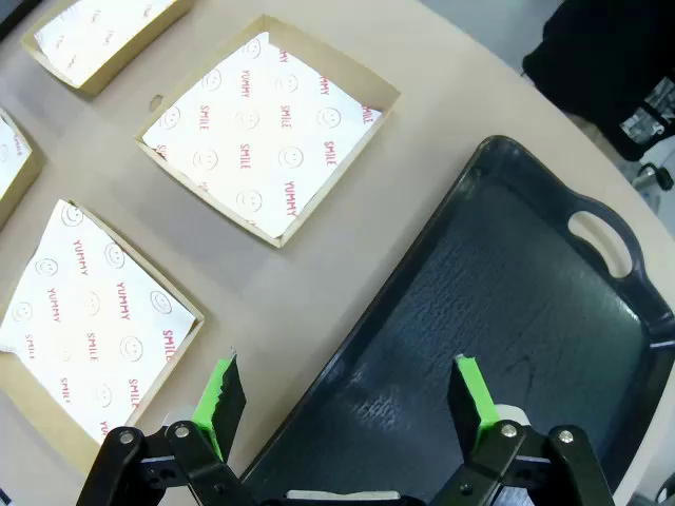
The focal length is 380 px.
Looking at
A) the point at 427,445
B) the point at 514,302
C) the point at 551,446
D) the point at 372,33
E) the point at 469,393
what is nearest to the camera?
the point at 551,446

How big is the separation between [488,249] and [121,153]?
28.7 centimetres

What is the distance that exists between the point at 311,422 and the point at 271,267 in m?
0.106

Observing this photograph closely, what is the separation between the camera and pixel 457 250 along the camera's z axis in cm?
26.6

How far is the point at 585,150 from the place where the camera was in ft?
1.016

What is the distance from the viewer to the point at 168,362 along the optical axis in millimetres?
234

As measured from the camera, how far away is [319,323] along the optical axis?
0.823 feet

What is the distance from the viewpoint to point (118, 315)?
234 mm

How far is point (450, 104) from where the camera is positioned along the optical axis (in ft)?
0.962

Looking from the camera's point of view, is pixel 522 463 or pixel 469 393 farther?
pixel 469 393

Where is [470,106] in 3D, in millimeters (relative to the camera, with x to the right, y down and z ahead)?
(112, -132, 296)

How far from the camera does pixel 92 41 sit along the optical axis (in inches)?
10.33

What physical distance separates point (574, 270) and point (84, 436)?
1.328 feet

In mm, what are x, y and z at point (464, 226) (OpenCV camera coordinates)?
(92, -26, 270)

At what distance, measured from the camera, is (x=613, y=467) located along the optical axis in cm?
24.4

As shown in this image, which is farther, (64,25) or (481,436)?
(64,25)

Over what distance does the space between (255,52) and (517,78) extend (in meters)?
0.242

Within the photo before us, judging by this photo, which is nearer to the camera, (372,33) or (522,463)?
(522,463)

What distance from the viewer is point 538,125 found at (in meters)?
0.305

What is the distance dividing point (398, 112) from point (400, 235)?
3.98 inches

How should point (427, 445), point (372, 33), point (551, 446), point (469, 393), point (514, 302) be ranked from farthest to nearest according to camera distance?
point (372, 33) → point (514, 302) → point (427, 445) → point (469, 393) → point (551, 446)

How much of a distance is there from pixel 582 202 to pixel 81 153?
0.403 meters

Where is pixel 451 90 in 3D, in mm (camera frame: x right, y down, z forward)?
(97, -147, 296)
